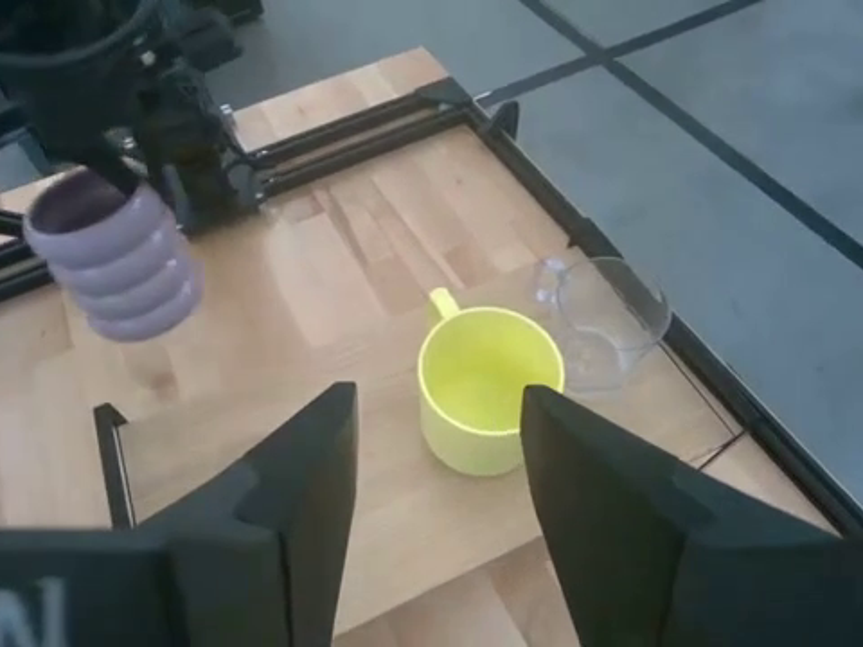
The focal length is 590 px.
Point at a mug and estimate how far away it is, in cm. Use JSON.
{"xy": [117, 263], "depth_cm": 38.5}
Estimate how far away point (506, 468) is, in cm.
39.9
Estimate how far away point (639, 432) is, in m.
0.416
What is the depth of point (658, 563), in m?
0.062
